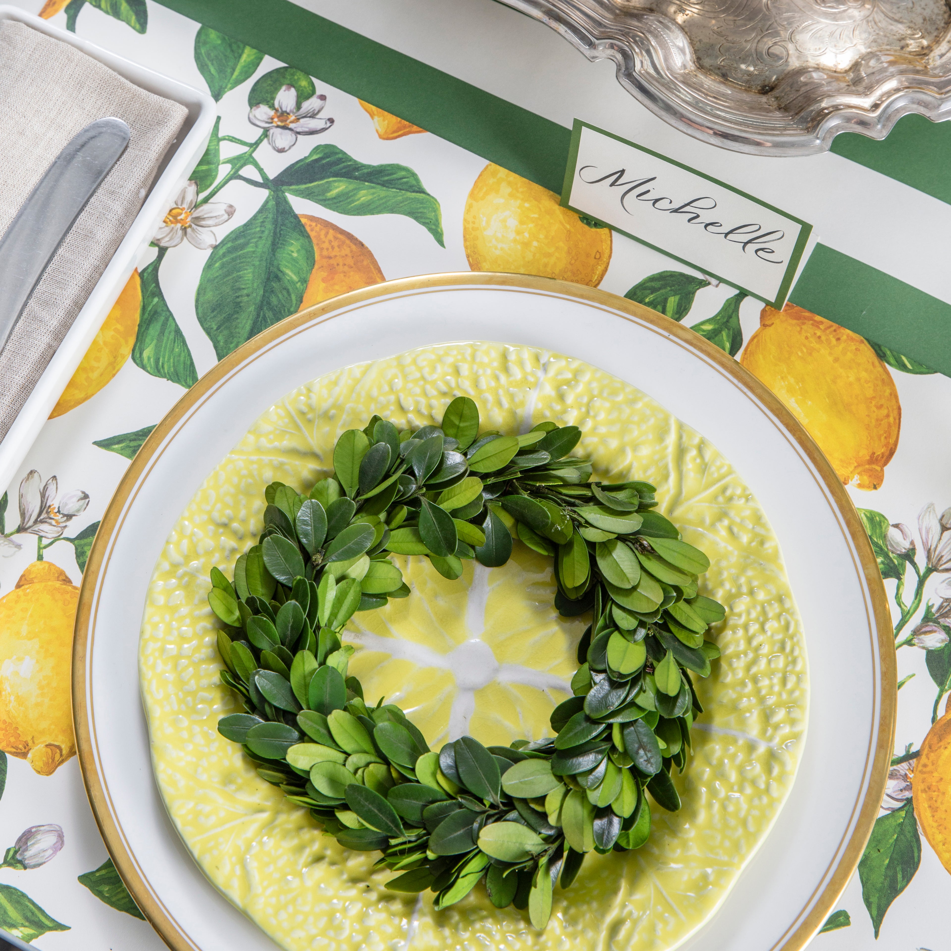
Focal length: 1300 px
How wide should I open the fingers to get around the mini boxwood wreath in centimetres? Around 16.2 cm, I'd say.
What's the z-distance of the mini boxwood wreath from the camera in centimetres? Approximately 39.6 cm.
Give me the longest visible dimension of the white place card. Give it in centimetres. 8.9 cm end to end.
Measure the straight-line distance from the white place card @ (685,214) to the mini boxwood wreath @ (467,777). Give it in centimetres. The distance is about 20.9 cm.
